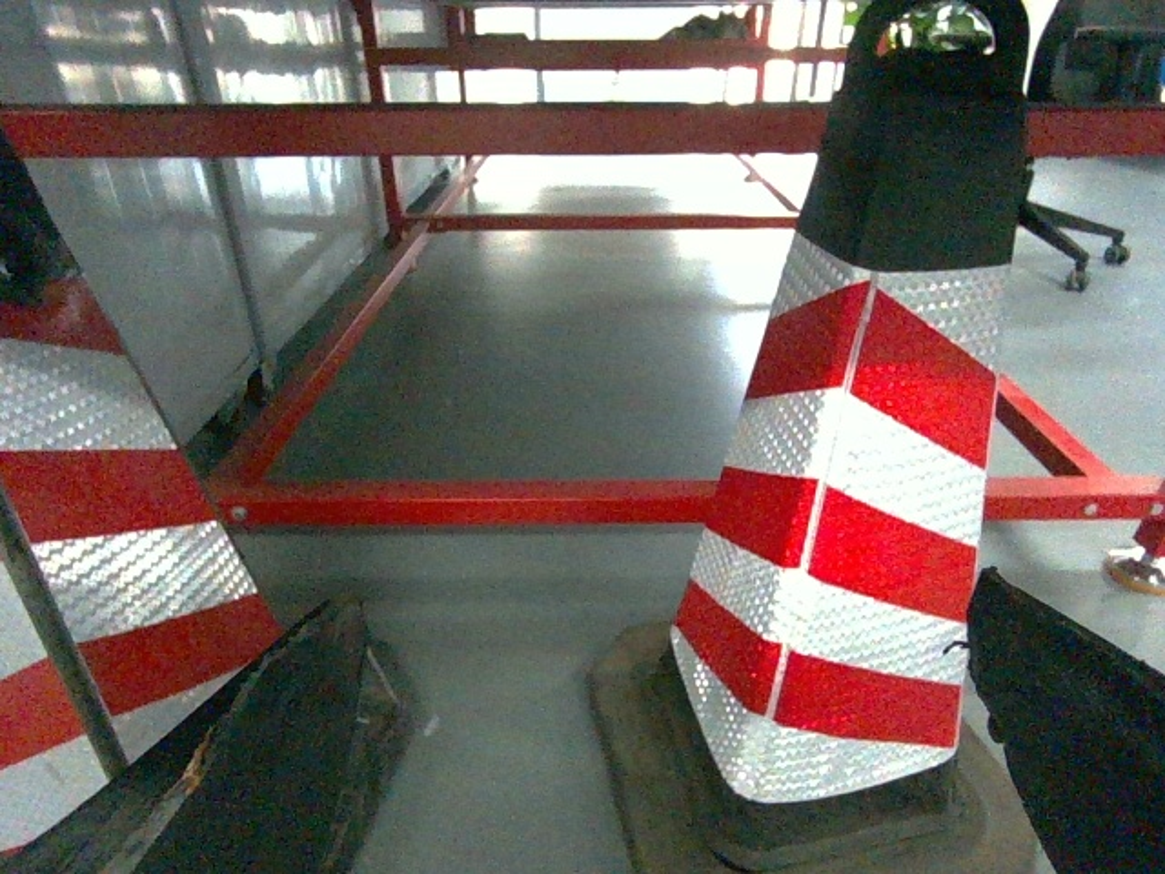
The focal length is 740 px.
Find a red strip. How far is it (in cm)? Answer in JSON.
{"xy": [66, 496], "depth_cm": 44.4}
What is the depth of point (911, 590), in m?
0.52
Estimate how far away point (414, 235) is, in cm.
186.2
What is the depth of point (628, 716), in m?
0.73
